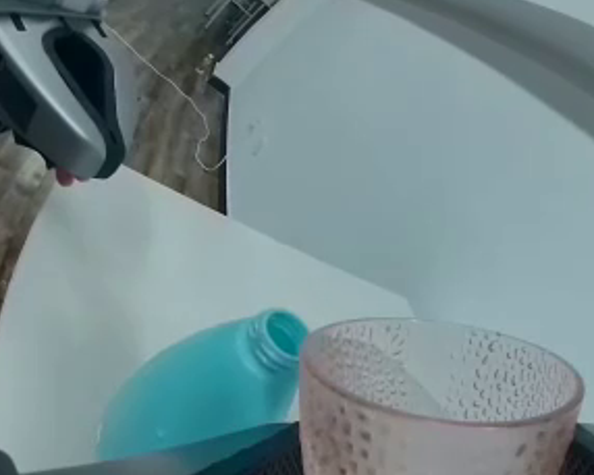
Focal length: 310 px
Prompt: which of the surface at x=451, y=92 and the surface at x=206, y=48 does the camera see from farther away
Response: surface at x=206, y=48

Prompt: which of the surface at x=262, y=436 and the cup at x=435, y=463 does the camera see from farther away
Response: surface at x=262, y=436

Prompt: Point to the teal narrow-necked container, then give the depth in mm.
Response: x=192, y=380, 128 millimeters

